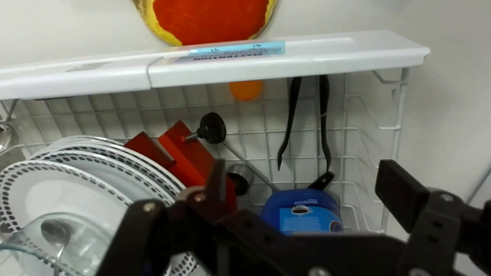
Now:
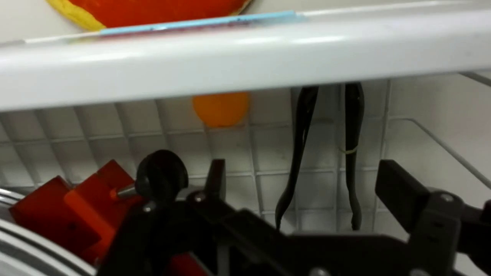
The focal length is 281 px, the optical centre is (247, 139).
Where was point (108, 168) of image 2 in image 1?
[177, 124]
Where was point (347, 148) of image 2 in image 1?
[321, 114]
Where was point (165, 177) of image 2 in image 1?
[215, 127]
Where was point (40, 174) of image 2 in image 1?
[130, 130]
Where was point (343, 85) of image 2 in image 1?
[318, 76]
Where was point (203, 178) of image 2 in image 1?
[234, 134]
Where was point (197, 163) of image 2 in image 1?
[230, 124]
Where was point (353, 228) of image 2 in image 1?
[327, 169]
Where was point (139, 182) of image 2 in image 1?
[202, 128]
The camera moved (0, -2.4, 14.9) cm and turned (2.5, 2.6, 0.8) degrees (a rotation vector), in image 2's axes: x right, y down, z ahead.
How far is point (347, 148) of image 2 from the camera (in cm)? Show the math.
Same point in image 1: (321, 114)
Lens distortion: small
Without the rotation = (321, 114) rotated by (-2.5, -2.6, -0.8) degrees = (307, 126)
Shift in x = 307 - 347 = -40 px
Pixels from centre = 307 - 247 = 60 px
Depth = (focal length * move right - pixels from centre * move ahead) / shift = (281 * 0 - 60 * 14.9) / (-40) = (0 - 894) / (-40) = -894 / (-40) = 22.4 cm
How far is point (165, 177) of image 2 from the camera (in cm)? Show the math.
Same point in image 1: (215, 127)
Lens distortion: small
Without the rotation = (215, 127) rotated by (-2.5, -2.6, -0.8) degrees = (202, 140)
Shift in x = 202 - 165 = 37 px
Pixels from centre = 202 - 247 = -45 px
Depth = (focal length * move right - pixels from centre * move ahead) / shift = (281 * 0 - (-45) * 14.9) / 37 = (0 - (-670.5)) / 37 = 670.5 / 37 = 18.1 cm
